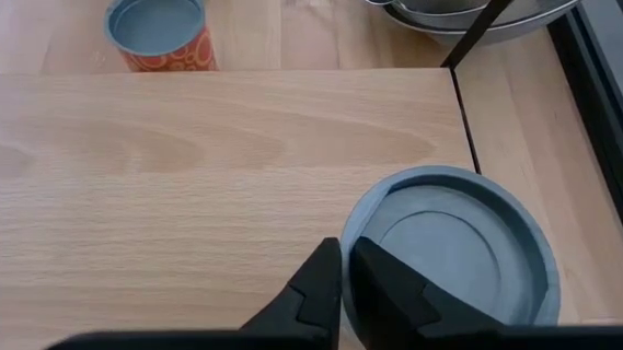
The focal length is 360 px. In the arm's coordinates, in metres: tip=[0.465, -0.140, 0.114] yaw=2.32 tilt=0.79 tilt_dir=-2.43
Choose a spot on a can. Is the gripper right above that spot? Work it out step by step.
Can: at (169, 43)
Where the gripper would land: (332, 299)
Gap right in the picture ≈ -0.103 m
Gap up in the picture ≈ 0.155 m
Picture right, in the arm's axes = (cos(yaw), sin(yaw)) = (cos(2.32), sin(2.32)) = (-0.681, 0.732)
Picture up, in the arm's axes = (-sin(yaw), cos(yaw)) = (-0.732, -0.681)
Move = gap right * picture right + gap up * picture up = -0.103 * (-0.681, 0.732) + 0.155 * (-0.732, -0.681) = (-0.043, -0.181) m
Goal = tip + move = (0.465, -0.140) + (-0.043, -0.181) = (0.422, -0.321) m
Length of the move = sqrt((-0.043)^2 + (-0.181)^2) = 0.186 m
Lined up (within 0.02 m)? 0.186 >= 0.02, so no
